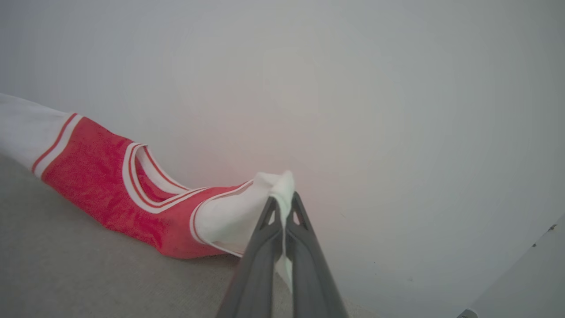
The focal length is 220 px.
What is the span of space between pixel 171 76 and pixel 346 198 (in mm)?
352

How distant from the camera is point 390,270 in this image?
347 mm

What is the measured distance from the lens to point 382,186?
307 mm

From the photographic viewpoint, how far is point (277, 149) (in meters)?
0.34

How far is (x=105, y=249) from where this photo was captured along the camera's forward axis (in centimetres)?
23.4

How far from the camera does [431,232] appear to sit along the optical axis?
303 millimetres

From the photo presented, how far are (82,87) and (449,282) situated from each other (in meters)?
0.78

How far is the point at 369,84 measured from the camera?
0.27m

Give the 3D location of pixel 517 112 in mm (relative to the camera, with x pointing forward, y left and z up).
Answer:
(226, -257, 49)

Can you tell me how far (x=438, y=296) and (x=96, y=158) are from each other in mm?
528

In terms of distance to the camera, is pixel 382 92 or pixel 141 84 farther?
pixel 141 84

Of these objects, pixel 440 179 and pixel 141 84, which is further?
pixel 141 84

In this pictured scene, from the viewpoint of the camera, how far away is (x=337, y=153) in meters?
0.31

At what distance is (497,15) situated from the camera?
0.21 meters

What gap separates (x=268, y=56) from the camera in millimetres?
302

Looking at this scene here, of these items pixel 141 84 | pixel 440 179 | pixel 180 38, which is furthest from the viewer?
pixel 141 84

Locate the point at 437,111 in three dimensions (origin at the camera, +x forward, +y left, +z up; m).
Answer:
(0.254, -0.184, 0.054)

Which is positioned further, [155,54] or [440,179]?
[155,54]

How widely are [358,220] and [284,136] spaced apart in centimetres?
17.3

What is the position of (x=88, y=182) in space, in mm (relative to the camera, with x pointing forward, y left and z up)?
(258, 232, -30)

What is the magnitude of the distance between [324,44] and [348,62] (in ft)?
0.12

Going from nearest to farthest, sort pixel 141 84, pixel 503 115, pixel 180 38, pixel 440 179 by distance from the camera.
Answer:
1. pixel 503 115
2. pixel 440 179
3. pixel 180 38
4. pixel 141 84

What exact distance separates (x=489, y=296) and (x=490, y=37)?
0.35 meters
